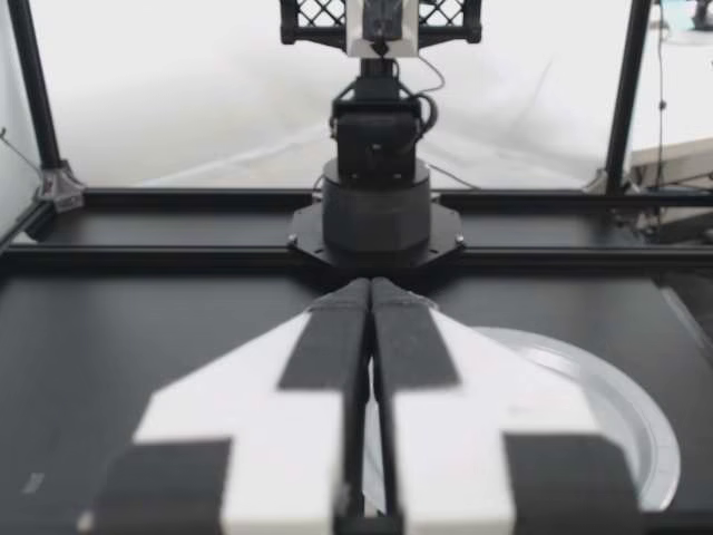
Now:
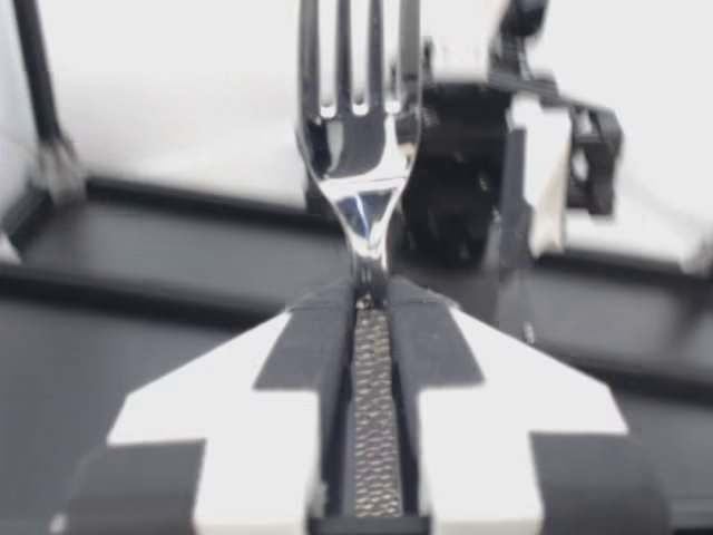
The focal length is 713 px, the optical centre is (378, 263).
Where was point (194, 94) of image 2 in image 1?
[166, 119]
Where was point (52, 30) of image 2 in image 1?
[46, 74]
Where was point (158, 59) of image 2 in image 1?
[134, 91]
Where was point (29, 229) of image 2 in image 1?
[38, 230]
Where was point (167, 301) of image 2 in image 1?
[162, 257]
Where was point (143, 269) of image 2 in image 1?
[138, 242]
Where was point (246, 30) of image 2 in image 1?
[204, 61]
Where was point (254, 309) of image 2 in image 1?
[234, 253]
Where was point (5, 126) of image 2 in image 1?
[14, 145]
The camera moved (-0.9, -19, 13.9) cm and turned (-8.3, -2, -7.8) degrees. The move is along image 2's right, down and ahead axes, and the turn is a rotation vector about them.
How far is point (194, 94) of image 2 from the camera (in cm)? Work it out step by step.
Match in image 1: (166, 119)
Lens distortion: small
Corrected for the turn = (166, 119) rotated by (8.3, 2, 7.8) degrees = (213, -18)
Shift in y = -18 − 94 = -112 px
Pixels from centre = -18 − 263 = -281 px
Depth = (focal length × move down − pixels from centre × move ahead) ÷ shift = (713 × (-19) − (-281) × 13.9) ÷ (-112) = (-13547 − (-3905.9)) ÷ (-112) = -9641.1 ÷ (-112) = 86.1 cm
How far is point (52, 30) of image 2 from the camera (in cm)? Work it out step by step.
Match in image 1: (46, 74)
Lens distortion: small
Corrected for the turn = (46, 74) rotated by (8.3, 2, 7.8) degrees = (95, -82)
Shift in y = -82 − 30 = -112 px
Pixels from centre = -82 − 263 = -345 px
Depth = (focal length × move down − pixels from centre × move ahead) ÷ shift = (713 × (-19) − (-345) × 13.9) ÷ (-112) = (-13547 − (-4795.5)) ÷ (-112) = -8751.5 ÷ (-112) = 78.1 cm
